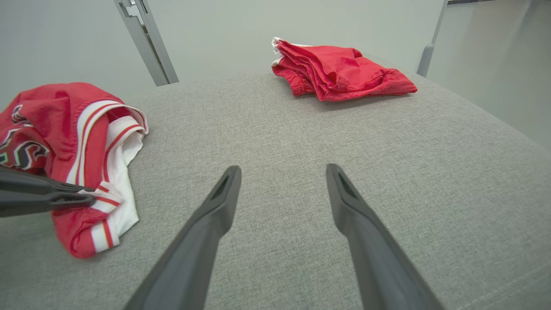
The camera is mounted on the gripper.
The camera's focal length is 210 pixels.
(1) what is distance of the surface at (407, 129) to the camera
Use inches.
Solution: 9.5 inches from the camera.
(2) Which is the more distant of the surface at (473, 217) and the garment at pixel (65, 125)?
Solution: That's the garment at pixel (65, 125).
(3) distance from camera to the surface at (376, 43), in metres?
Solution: The depth is 0.773 metres.
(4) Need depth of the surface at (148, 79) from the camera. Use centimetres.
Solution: The surface at (148, 79) sits about 68.7 centimetres away.
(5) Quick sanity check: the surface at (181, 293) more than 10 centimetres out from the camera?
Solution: No.
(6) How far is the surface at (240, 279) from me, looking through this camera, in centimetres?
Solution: Roughly 15.4 centimetres from the viewpoint.
